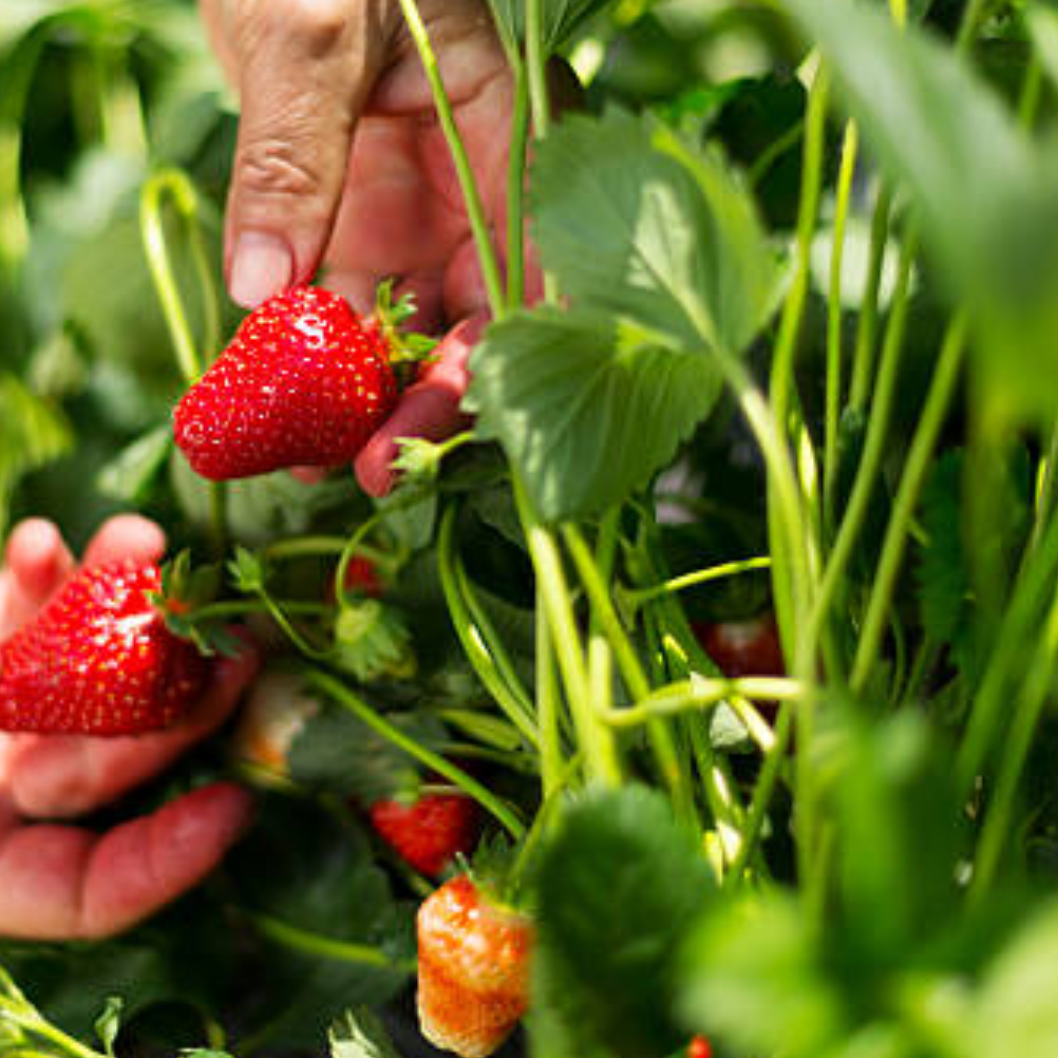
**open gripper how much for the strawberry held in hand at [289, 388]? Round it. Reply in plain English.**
3 cm wide.

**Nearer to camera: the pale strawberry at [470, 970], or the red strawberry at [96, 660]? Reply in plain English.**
It looks like the pale strawberry is nearer.

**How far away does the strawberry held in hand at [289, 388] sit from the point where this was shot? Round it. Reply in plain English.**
Around 44 cm.

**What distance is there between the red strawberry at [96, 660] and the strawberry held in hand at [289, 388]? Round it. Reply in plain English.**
Just about 9 cm.

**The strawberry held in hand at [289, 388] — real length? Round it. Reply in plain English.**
close to 5 cm

